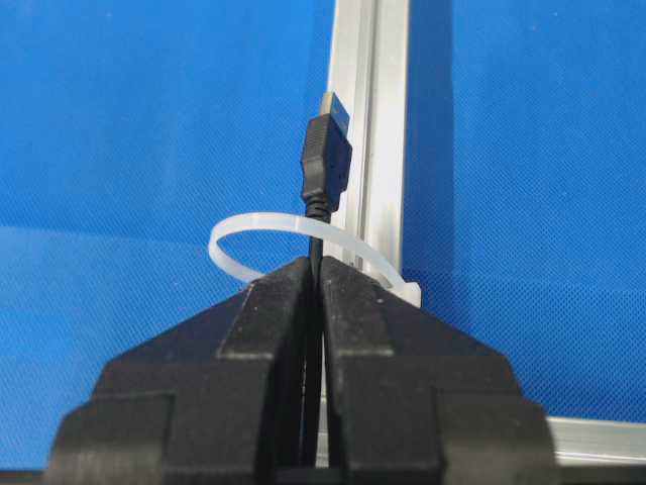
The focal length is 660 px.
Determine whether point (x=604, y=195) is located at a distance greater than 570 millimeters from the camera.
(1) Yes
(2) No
(2)
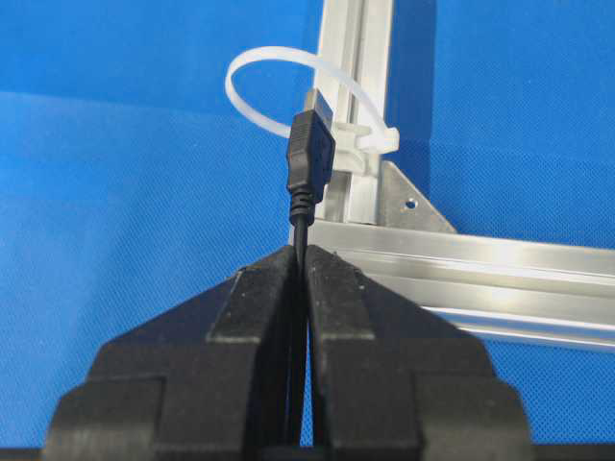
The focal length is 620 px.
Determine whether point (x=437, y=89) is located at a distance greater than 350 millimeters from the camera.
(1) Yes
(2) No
(2)
